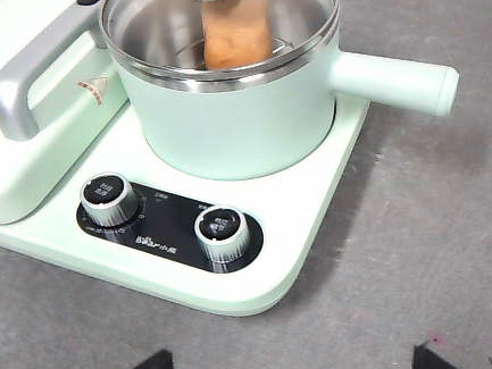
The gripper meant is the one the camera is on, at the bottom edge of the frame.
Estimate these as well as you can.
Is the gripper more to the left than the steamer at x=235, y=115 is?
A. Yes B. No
B

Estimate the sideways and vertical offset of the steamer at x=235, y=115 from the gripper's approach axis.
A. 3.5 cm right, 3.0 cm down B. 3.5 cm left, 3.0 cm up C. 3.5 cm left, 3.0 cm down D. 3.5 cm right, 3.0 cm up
B

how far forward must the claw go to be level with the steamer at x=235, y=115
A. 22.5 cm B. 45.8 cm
A

